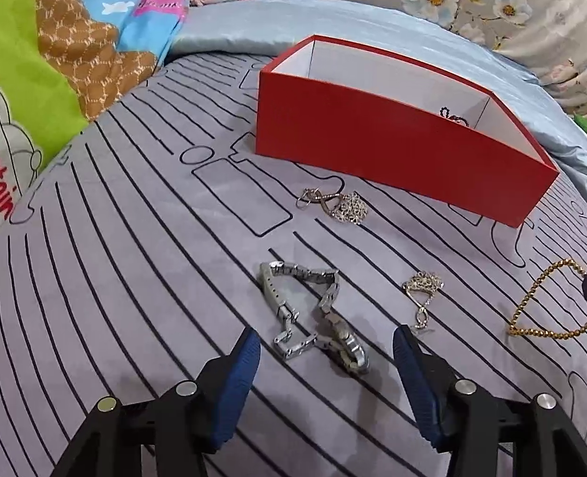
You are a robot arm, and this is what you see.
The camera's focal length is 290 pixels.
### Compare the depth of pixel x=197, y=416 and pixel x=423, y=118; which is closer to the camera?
Pixel x=197, y=416.

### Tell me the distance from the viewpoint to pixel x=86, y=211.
About 16.1 cm from the camera.

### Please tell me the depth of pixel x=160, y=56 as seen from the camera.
34.9 cm or so.

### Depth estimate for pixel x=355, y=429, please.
About 10.2 cm from the camera.

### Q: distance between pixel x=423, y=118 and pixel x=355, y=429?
About 17.4 cm apart.

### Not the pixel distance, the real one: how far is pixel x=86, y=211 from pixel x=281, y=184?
It's about 13.8 cm.

